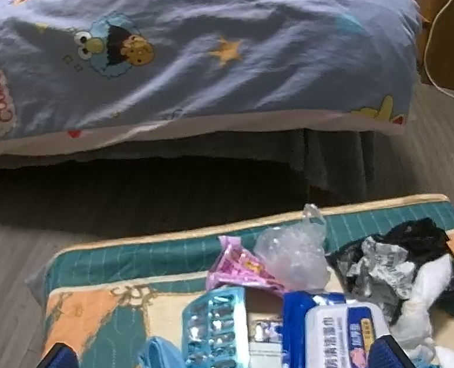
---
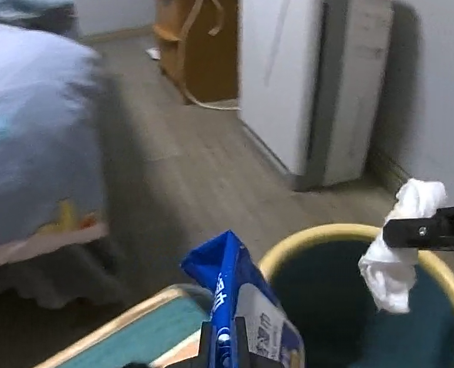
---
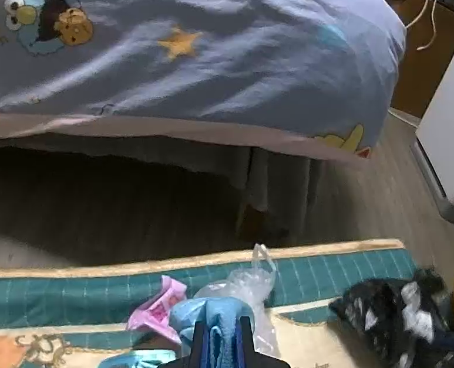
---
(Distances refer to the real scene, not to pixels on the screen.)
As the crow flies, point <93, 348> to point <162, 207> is 46 centimetres.
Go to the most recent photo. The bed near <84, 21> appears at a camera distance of 43 centimetres.
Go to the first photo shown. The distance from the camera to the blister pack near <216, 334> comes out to 30 centimetres.
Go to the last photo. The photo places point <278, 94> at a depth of 42 centimetres.
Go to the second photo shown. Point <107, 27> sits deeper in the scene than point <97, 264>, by 209 centimetres.
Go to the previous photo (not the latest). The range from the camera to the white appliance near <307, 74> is 77 centimetres.
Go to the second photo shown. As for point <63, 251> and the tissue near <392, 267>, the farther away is point <63, 251>.
